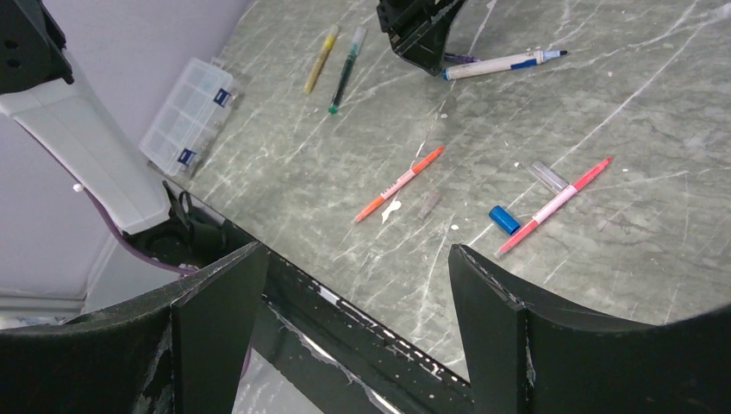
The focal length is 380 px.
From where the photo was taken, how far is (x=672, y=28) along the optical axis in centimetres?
37.1

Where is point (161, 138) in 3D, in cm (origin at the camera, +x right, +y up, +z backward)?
(-37.9, 12.0, -66.9)

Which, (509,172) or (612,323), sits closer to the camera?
(612,323)

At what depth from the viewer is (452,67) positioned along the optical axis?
458mm

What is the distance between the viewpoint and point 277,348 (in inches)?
18.54

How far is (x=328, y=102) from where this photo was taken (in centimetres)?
55.9

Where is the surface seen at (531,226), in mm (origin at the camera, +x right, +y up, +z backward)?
(159, -21, -372)

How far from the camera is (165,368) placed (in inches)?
3.08

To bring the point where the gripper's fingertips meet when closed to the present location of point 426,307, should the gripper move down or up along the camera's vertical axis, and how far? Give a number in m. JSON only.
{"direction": "down", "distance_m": 0.091}

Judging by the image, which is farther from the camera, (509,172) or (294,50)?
(294,50)

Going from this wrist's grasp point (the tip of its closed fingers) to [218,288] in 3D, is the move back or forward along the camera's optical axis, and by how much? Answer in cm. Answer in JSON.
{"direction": "back", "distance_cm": 4.4}

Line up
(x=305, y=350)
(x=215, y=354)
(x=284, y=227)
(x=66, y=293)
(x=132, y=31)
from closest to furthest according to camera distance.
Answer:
(x=215, y=354) < (x=305, y=350) < (x=284, y=227) < (x=132, y=31) < (x=66, y=293)

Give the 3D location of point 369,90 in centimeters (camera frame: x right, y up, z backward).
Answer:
(-0.4, 16.3, -52.9)

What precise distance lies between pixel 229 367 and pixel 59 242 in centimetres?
75.5

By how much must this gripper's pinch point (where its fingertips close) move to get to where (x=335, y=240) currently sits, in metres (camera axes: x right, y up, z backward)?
(-0.041, -0.026, -0.334)

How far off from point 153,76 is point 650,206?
77.7 centimetres

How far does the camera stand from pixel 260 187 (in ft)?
1.885

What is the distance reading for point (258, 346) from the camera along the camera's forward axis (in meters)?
0.485

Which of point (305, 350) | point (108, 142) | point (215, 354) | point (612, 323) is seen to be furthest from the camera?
point (305, 350)

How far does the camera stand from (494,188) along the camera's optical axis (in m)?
0.406

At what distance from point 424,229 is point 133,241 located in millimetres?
343

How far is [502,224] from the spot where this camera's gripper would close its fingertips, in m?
0.270

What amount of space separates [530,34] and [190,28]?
0.605m

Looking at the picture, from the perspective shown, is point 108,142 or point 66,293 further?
point 66,293

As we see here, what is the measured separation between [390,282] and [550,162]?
0.215 meters

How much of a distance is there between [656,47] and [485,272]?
0.408 m

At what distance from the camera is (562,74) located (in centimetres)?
40.8
